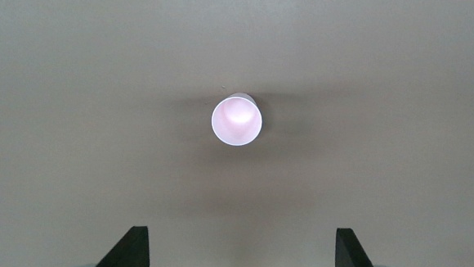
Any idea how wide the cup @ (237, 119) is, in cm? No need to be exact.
9
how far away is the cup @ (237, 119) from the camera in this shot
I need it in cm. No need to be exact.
55
